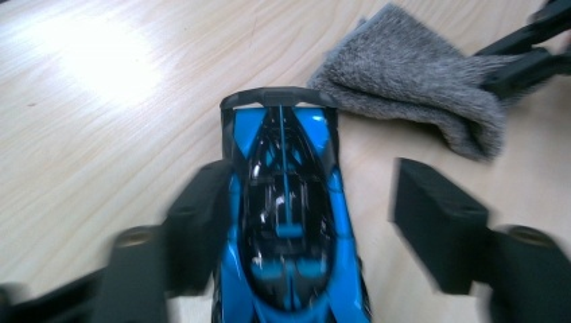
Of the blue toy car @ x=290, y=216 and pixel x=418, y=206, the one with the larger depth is the blue toy car @ x=290, y=216.
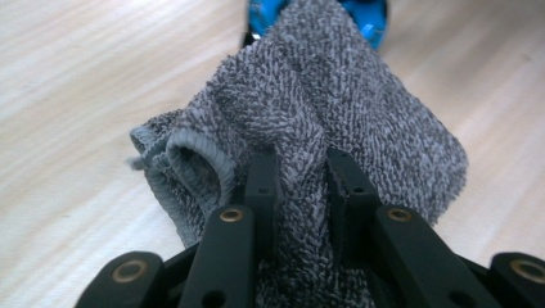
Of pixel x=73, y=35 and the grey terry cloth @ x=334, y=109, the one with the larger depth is pixel x=73, y=35.
